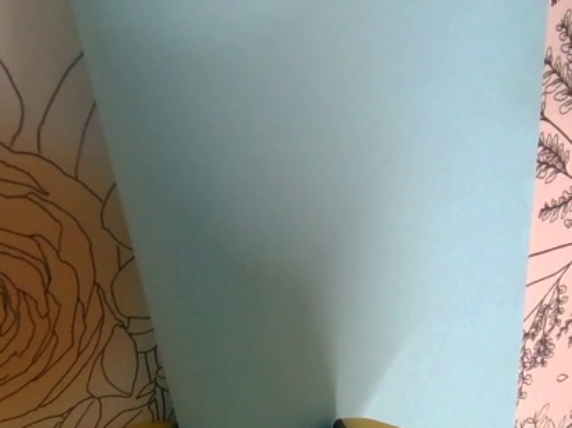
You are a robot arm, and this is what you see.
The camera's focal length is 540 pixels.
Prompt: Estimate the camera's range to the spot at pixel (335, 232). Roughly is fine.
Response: 4 in.

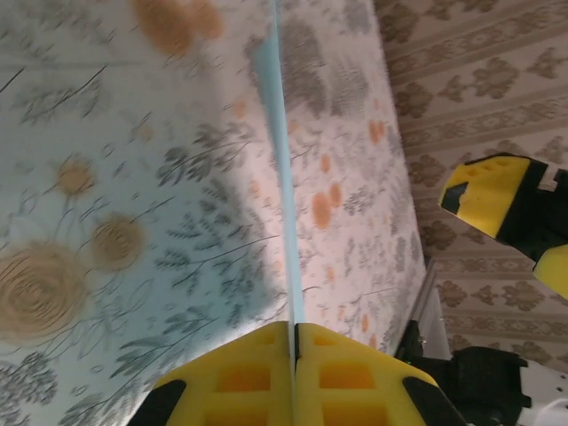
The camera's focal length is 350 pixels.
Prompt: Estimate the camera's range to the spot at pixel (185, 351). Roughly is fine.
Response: 8 in.

